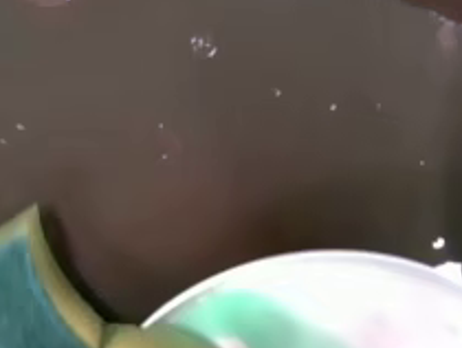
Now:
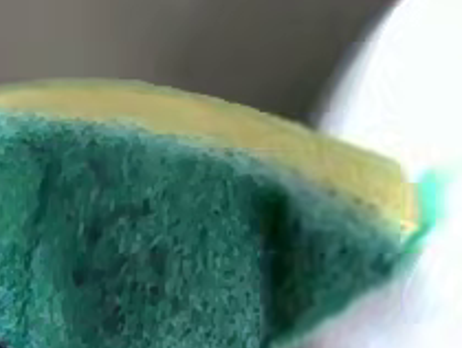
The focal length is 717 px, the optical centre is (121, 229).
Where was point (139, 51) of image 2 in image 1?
[193, 217]
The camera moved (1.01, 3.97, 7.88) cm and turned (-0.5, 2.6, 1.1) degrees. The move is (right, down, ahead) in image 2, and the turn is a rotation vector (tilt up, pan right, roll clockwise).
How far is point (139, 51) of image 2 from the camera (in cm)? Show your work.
In image 1: (193, 217)
Lens distortion: small
Without the rotation = (193, 217) rotated by (0.5, -2.6, -1.1) degrees = (160, 210)
Disparity in y = 210 − 51 = 159 px
Pixels from centre = 210 − 229 = -19 px
Depth = (focal length × move down − pixels from centre × move ahead) / disparity = (717 × 3.97 − (-19) × 7.88) / 159 = (2846.49 − (-149.72)) / 159 = 2996.21 / 159 = 18.8 cm
